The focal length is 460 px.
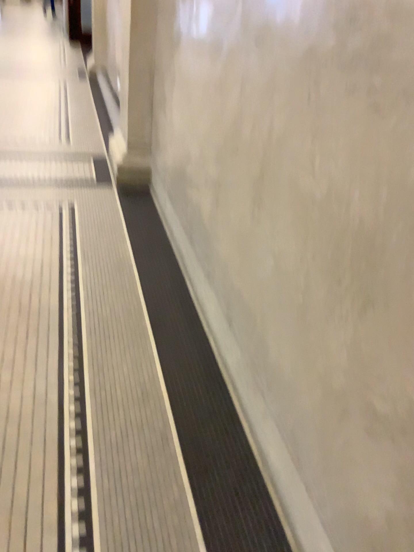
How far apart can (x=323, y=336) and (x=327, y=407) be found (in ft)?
0.60

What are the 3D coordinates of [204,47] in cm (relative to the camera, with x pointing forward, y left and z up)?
(208, 1, 103)

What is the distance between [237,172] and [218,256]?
42cm

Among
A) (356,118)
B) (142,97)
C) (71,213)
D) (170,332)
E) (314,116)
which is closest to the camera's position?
(356,118)

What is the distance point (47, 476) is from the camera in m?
1.51

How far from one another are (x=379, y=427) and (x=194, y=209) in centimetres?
159

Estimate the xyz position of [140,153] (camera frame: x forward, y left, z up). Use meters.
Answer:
(3.58, 0.53, 0.95)

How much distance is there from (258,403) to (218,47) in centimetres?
145

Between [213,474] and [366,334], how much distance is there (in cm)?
88

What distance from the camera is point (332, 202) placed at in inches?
44.2

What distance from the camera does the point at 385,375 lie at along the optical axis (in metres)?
0.95

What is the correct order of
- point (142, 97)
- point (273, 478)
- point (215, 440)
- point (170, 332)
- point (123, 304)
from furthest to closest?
1. point (142, 97)
2. point (123, 304)
3. point (170, 332)
4. point (215, 440)
5. point (273, 478)

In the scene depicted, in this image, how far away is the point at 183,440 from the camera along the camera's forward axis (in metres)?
1.70

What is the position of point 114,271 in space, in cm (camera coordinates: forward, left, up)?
(262, 54, 2)

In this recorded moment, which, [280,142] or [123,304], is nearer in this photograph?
[280,142]

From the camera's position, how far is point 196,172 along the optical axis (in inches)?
90.5

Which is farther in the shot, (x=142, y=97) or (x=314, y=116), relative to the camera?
(x=142, y=97)

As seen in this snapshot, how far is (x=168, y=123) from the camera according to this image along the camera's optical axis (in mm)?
2900

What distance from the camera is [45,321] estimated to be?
85.7 inches

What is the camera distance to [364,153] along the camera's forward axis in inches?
39.1

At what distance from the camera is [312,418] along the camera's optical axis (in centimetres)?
126

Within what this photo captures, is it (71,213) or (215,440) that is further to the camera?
(71,213)

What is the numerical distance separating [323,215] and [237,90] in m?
0.79
